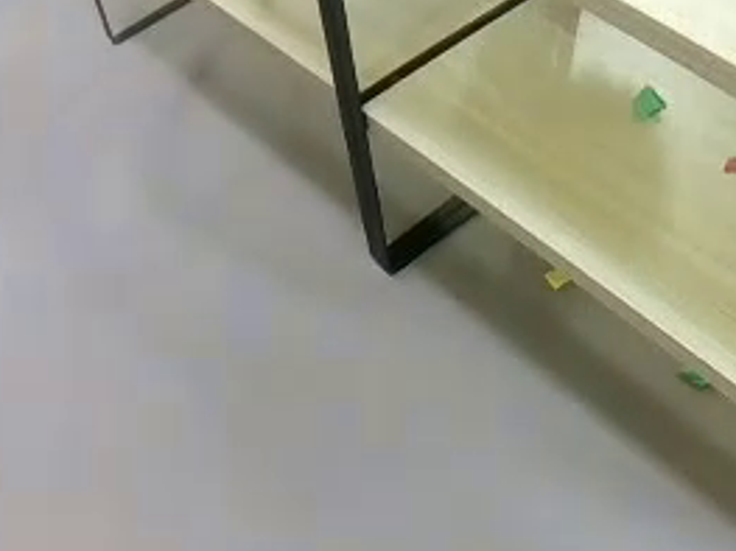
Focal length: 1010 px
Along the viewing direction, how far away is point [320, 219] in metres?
about 0.780 m
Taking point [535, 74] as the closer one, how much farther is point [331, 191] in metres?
about 0.177 m
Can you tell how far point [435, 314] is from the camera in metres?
about 0.712 m
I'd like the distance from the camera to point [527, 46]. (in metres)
about 0.638 m
